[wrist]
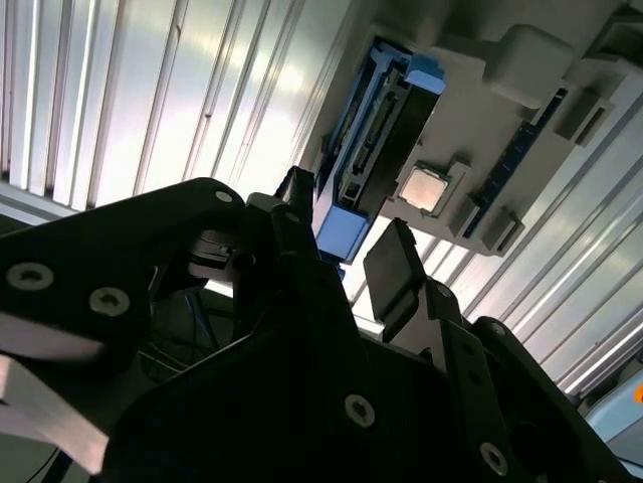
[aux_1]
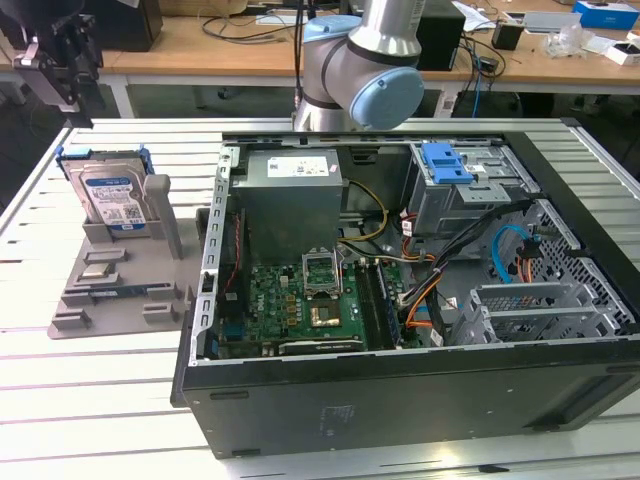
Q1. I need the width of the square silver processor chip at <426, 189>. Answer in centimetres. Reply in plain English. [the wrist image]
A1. 3 cm

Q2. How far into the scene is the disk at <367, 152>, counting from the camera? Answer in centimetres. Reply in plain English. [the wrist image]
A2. Its depth is about 19 cm.

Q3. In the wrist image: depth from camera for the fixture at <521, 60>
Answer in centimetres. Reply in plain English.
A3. Approximately 18 cm.

